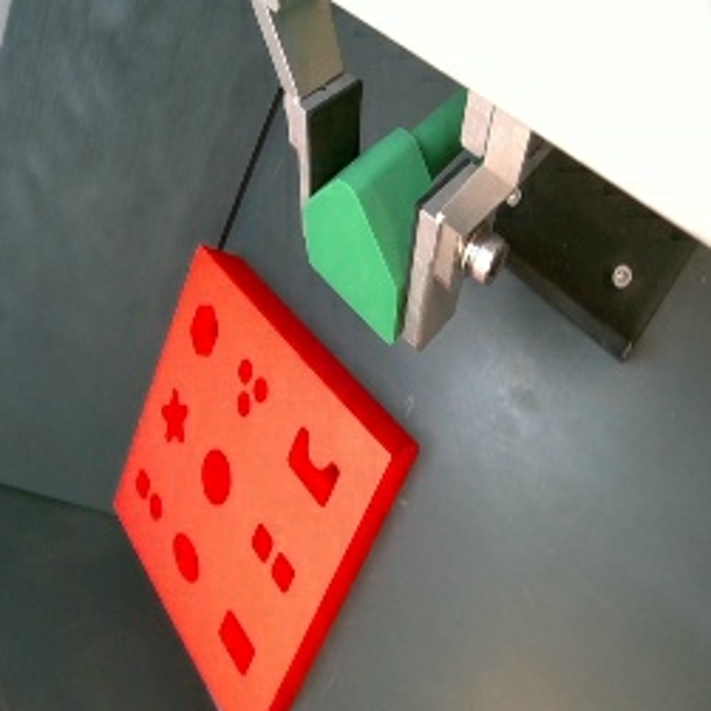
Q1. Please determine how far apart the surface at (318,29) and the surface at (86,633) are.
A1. 48.2 centimeters

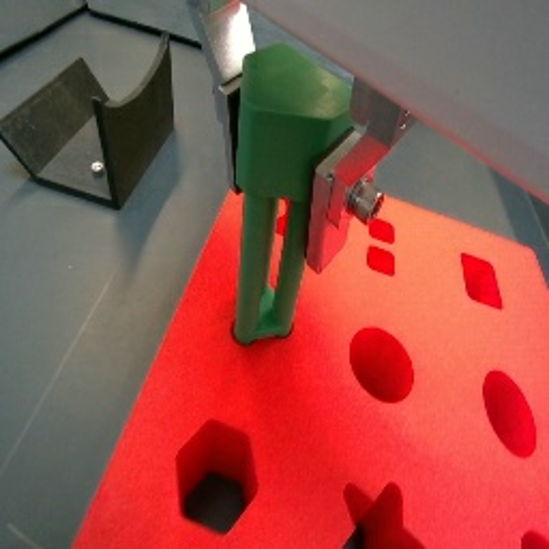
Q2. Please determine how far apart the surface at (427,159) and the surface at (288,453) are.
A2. 35.8 centimeters

